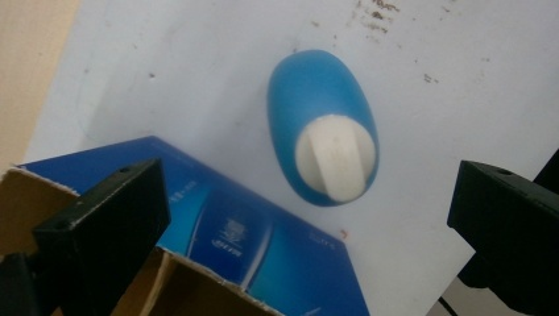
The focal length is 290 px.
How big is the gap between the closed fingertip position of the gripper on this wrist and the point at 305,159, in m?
0.007

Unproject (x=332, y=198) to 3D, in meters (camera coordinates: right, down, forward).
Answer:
(0.021, 0.016, 0.112)

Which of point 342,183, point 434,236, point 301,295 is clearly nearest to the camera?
point 342,183

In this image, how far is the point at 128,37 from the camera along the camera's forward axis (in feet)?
0.949

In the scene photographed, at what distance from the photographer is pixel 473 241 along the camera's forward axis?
0.274 feet

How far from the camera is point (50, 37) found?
309 millimetres

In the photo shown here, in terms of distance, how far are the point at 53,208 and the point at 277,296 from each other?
0.176 meters

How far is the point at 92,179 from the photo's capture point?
0.176 m

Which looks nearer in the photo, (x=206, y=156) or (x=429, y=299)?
(x=206, y=156)

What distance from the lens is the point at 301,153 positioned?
11.8 centimetres

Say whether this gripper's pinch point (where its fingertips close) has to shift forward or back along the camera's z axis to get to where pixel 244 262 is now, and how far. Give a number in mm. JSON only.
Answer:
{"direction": "forward", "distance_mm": 74}

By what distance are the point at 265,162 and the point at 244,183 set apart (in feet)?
0.110

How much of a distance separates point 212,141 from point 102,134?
12.2 centimetres

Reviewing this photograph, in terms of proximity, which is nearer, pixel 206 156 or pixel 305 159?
pixel 305 159

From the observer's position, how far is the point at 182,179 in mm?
248

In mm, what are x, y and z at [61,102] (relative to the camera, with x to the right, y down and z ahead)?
(-234, -60, 304)

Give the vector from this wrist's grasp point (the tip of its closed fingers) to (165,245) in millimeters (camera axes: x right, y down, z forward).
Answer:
(-74, 41, 46)

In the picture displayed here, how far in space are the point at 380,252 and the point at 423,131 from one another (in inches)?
5.72

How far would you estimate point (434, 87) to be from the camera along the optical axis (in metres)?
0.290

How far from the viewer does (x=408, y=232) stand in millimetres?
324

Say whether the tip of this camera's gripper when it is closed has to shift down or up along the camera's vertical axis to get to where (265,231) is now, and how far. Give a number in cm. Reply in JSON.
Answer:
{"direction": "down", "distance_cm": 5.5}

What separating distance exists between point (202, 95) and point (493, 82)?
0.298m

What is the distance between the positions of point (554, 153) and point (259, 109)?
31.7 cm

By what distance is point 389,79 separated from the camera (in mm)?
290

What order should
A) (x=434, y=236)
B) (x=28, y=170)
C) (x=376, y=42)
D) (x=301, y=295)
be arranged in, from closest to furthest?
(x=28, y=170) → (x=301, y=295) → (x=376, y=42) → (x=434, y=236)

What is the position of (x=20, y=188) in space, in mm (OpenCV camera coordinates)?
(-155, 18, 170)

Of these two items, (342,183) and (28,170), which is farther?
(28,170)
